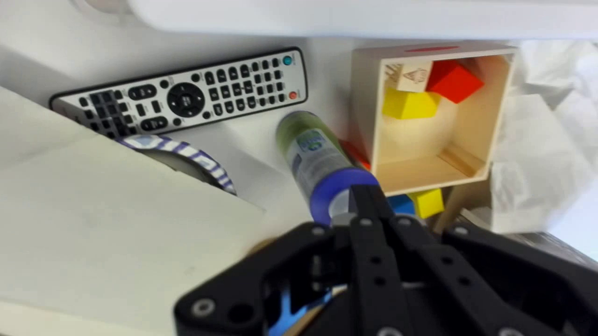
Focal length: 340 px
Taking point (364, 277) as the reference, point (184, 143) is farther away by 0.186 metres.
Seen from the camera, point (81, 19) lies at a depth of 0.255 metres.
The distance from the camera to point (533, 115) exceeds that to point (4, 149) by 0.109 metres.
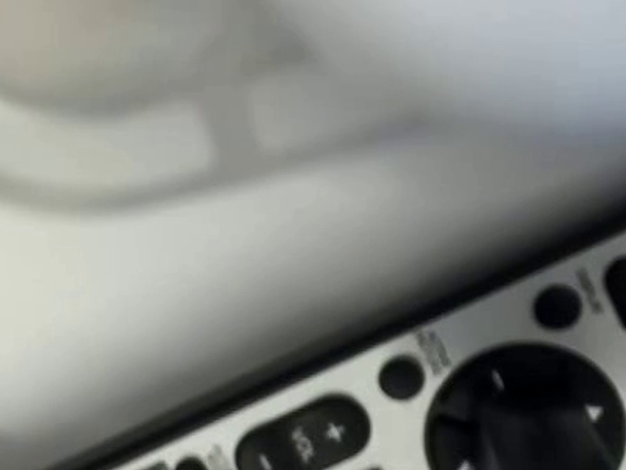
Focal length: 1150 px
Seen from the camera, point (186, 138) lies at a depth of 0.175 metres.
